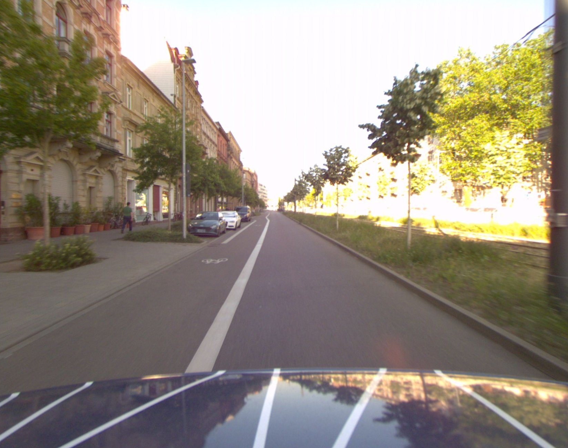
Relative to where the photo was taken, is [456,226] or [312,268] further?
[456,226]

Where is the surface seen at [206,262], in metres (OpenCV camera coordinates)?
(-2.58, 1.25, 10.25)

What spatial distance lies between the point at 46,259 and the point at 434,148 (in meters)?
52.3

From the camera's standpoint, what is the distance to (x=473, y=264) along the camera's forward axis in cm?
789

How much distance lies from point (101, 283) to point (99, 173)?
1415 cm

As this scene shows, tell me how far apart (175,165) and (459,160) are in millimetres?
37943

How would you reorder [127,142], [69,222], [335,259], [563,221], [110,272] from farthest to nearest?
[127,142] > [69,222] > [335,259] > [110,272] > [563,221]

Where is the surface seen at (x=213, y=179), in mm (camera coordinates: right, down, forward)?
(-6352, -3998, 27728)

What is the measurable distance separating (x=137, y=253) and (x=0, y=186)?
6818 mm

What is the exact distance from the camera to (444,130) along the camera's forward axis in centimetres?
3996

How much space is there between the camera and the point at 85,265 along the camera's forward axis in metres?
8.45

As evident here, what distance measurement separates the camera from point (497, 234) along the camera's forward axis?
1724 cm

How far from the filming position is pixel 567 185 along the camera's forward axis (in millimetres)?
3697

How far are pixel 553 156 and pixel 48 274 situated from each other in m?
9.98

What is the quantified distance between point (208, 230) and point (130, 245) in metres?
4.68

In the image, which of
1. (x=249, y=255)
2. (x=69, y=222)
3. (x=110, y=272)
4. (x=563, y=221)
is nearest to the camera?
(x=563, y=221)

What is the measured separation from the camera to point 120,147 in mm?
21656

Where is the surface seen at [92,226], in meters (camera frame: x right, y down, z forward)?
(-10.80, 0.12, 17.31)

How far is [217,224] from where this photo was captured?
58.4 ft

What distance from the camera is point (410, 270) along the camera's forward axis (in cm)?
851

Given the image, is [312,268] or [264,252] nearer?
[312,268]

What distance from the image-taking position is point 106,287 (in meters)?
6.81

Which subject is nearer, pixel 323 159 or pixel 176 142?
pixel 176 142
